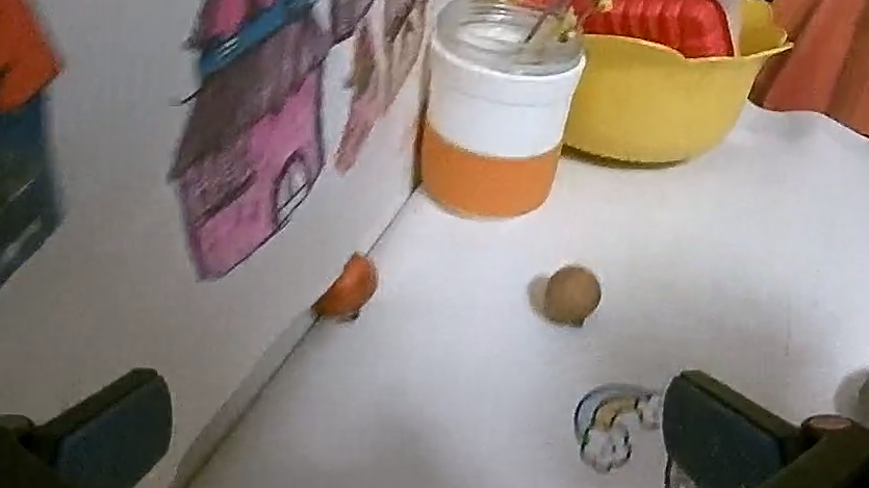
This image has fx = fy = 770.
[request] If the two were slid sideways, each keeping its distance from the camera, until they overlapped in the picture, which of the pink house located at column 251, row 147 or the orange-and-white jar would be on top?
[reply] the pink house
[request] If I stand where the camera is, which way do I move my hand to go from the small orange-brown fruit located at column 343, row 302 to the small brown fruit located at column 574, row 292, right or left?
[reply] right
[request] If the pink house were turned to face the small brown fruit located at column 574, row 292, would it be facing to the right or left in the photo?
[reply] right
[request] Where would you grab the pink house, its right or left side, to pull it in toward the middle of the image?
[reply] right
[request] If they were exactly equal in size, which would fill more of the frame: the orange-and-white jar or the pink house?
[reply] the pink house
